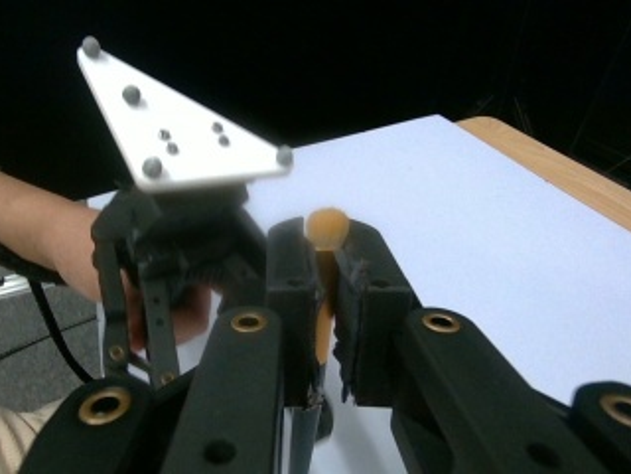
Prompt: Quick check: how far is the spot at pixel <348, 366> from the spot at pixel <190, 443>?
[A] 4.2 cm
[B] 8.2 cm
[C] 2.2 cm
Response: A

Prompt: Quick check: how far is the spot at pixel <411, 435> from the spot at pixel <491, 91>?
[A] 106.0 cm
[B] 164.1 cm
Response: B

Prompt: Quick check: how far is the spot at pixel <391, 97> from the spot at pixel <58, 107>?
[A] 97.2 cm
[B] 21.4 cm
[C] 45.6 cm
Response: A

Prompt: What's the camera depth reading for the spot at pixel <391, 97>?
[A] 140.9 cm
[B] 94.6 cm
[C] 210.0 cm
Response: A

